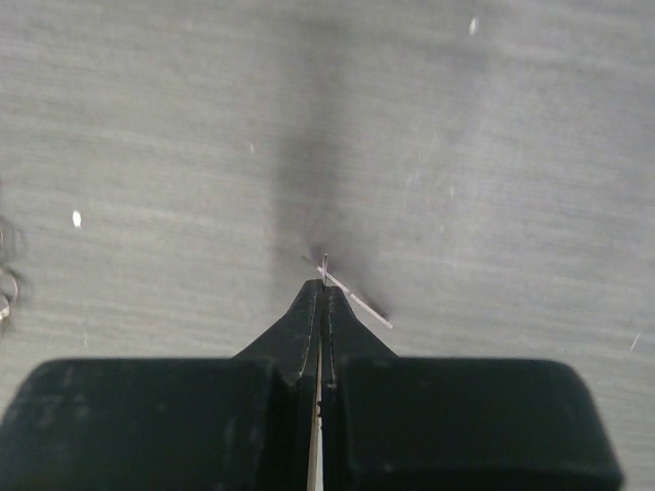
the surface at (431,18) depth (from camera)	139 millimeters
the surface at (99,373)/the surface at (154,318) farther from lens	The surface at (154,318)
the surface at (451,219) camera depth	166 millimeters
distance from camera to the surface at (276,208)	165 millimeters
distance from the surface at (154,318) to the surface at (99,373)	165 millimeters
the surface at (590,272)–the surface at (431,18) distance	126 millimeters
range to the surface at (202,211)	166 millimeters
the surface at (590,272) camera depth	174 millimeters
